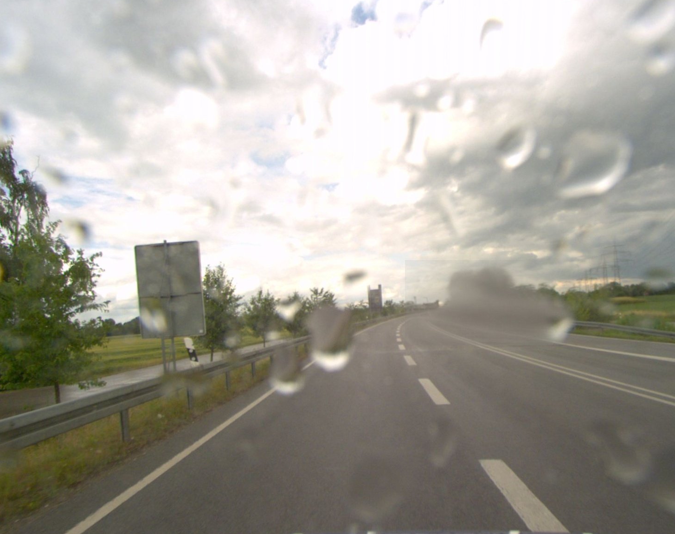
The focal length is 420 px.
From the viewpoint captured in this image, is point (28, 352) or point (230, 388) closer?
point (230, 388)

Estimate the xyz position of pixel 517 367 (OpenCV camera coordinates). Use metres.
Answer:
(5.51, 3.04, 12.11)

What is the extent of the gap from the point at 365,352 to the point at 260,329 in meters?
15.0

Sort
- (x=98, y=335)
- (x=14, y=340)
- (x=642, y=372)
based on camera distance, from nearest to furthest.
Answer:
1. (x=642, y=372)
2. (x=14, y=340)
3. (x=98, y=335)

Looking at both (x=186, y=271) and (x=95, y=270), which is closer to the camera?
(x=186, y=271)

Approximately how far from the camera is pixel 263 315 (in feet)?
106

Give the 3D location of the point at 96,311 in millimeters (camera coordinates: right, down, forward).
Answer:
(-6921, 1368, 12879)

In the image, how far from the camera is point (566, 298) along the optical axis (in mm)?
44582

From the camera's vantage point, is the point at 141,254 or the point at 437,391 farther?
the point at 141,254

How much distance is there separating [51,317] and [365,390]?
8569 millimetres

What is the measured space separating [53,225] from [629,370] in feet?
53.3

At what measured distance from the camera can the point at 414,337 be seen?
91.5 feet

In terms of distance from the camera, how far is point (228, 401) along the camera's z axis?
8753 millimetres

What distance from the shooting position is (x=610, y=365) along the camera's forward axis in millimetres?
11780

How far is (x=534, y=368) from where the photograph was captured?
1178 centimetres

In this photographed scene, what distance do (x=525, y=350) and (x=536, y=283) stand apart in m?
38.7

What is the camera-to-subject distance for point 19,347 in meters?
11.4

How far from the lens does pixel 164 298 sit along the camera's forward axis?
1065 cm

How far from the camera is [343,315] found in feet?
234

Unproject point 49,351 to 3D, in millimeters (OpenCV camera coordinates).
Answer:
(-7594, 2288, 11761)

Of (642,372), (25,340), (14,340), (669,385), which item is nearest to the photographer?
(669,385)

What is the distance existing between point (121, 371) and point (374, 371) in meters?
29.4

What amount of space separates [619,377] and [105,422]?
35.6ft
